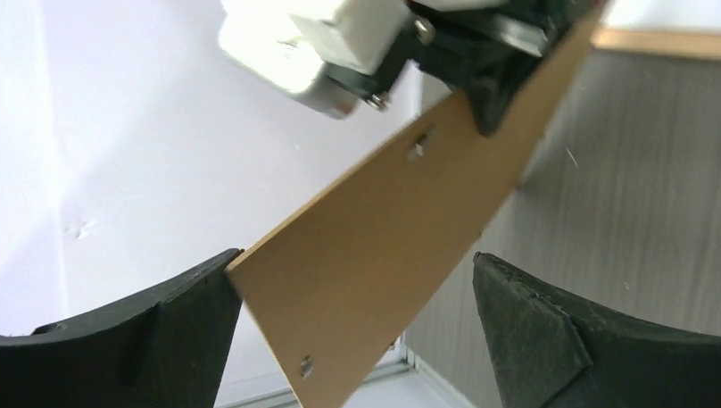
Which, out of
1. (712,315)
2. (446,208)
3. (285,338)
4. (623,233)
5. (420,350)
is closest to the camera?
(285,338)

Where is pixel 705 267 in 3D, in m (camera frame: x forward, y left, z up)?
(0.353, -0.324, -0.059)

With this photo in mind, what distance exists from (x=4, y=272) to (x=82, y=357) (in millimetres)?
644

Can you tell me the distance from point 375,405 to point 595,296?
48.4 centimetres

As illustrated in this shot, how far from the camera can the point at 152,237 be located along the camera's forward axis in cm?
60.4

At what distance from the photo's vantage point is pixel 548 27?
0.119 meters

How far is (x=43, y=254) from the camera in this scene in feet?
1.781

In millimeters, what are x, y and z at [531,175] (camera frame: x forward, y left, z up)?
(521, -233, 39)

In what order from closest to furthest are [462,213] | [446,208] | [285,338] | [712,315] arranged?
[285,338]
[446,208]
[462,213]
[712,315]

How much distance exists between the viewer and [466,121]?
0.222m

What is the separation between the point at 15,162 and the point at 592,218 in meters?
0.737

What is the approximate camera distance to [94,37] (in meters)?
0.526

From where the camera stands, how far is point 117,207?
575mm

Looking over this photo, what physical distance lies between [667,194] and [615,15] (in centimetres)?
20.1

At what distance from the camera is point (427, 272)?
311 millimetres

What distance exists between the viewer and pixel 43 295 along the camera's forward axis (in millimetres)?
551

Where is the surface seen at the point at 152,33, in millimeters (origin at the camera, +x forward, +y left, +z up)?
(556, 299, 245)

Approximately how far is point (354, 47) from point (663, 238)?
16.96 inches

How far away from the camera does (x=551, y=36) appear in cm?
12.1

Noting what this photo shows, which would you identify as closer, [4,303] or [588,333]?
[588,333]

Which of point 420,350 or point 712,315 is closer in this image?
point 712,315

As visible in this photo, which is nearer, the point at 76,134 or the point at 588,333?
the point at 588,333

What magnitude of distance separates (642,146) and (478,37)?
36.5 cm
